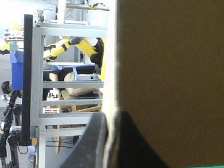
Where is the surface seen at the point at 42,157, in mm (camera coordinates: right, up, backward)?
(-501, -518, -2170)

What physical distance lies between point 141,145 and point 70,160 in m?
0.022

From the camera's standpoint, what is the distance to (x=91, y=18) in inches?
178.03

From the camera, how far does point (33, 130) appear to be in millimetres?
2036

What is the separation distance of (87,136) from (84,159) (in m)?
0.013

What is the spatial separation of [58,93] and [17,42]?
148.4 cm

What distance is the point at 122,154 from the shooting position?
0.087 m

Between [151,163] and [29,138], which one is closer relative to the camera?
[151,163]

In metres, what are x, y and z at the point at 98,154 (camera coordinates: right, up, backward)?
(-0.004, -0.020, -0.087)

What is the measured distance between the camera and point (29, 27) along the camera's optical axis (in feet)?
5.520

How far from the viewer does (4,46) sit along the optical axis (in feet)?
10.665

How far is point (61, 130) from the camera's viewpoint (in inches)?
86.95

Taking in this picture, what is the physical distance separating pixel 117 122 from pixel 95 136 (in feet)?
0.039

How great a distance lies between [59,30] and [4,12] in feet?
11.180

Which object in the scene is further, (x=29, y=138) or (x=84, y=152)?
(x=29, y=138)

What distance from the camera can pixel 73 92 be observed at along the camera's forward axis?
142.25 inches

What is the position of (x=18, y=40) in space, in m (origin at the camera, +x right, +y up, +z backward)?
(-0.730, 0.336, -2.266)

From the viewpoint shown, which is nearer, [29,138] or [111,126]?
[111,126]

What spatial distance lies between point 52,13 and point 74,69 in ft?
5.304

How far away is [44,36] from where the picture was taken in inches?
71.76

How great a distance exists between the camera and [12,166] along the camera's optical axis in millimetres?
2169
